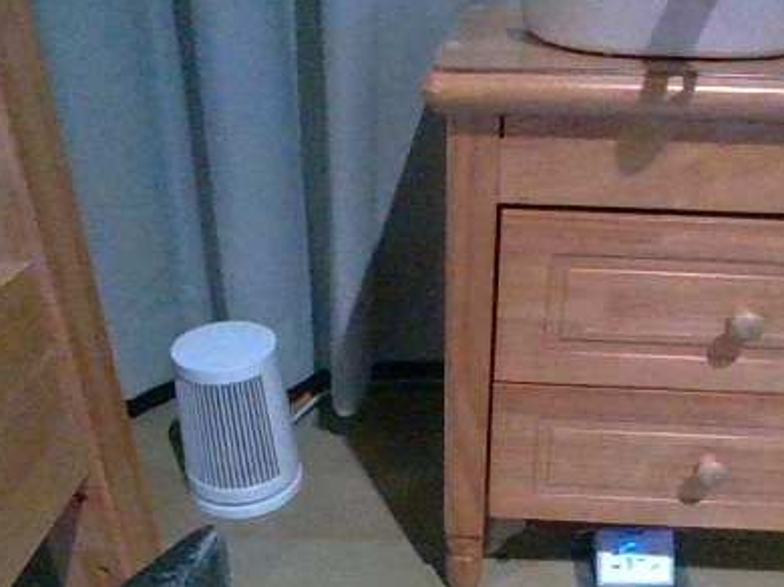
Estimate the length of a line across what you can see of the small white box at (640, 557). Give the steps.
True size ≈ 7.9 cm
Edge pixels: (596, 557), (674, 557)
Size in the image = 674 - 596 = 78 px
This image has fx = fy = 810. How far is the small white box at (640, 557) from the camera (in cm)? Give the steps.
Distance = focal length · true size / size in the image = 810 · 7.9 / 78 = 82.0 cm
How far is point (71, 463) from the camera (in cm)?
54.3
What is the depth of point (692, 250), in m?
0.593
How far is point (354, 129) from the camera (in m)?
0.795
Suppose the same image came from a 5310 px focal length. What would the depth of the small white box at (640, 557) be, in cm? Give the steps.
Distance = focal length · true size / size in the image = 5310 · 7.9 / 78 = 537.8 cm
